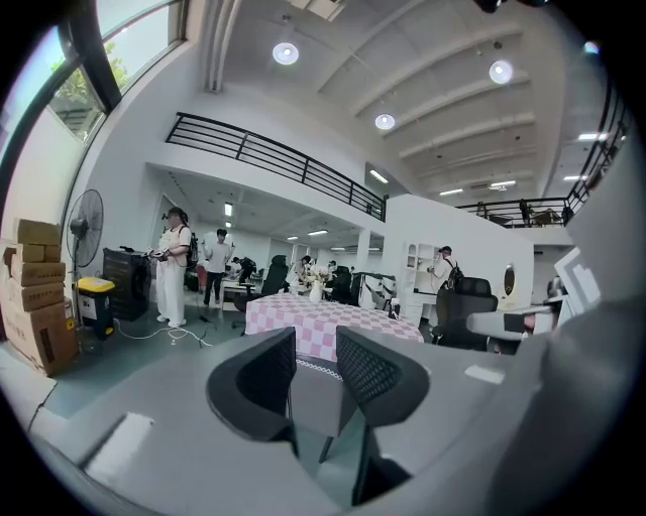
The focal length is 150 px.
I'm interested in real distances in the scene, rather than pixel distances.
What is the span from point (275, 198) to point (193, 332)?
2.76 metres

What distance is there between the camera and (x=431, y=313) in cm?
313.5

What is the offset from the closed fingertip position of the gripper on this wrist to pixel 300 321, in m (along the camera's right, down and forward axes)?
(-0.123, 0.375, 0.802)

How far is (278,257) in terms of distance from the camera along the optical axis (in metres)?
2.28

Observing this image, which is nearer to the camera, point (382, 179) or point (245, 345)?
point (245, 345)

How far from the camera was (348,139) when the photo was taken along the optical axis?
4.02m

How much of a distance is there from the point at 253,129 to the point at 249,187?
1.57 metres

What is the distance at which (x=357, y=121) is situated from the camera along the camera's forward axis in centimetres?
408.0

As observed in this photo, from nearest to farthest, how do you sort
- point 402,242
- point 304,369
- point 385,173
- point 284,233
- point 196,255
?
1. point 304,369
2. point 196,255
3. point 402,242
4. point 385,173
5. point 284,233

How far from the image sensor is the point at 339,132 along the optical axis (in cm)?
380.1

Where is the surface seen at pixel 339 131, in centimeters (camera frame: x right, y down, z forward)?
(63.4, -369.8, 379.9)

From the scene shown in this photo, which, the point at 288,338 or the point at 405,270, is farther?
the point at 405,270

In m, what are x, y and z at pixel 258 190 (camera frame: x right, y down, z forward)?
(-1.171, -1.257, 2.755)

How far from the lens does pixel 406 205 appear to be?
4068mm

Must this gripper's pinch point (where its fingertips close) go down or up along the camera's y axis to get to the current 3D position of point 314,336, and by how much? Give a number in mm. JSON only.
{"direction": "down", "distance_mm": 453}

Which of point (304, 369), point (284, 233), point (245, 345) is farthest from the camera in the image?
point (284, 233)

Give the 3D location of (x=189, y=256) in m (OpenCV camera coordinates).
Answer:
(-1.698, 0.025, 1.649)

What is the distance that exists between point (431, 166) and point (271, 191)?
6269 millimetres

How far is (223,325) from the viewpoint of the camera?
1.95 meters

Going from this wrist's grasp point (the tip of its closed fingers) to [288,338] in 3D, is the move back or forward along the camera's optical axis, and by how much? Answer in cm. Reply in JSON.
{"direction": "back", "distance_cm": 1.8}

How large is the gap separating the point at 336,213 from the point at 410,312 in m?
2.86

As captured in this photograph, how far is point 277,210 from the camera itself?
13.911 ft

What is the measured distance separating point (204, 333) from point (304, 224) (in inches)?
167.19

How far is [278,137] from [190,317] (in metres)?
4.08

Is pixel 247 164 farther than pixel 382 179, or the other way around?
pixel 382 179

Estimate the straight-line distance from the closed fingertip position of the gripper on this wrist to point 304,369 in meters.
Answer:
0.36

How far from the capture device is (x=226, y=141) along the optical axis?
95.28 inches
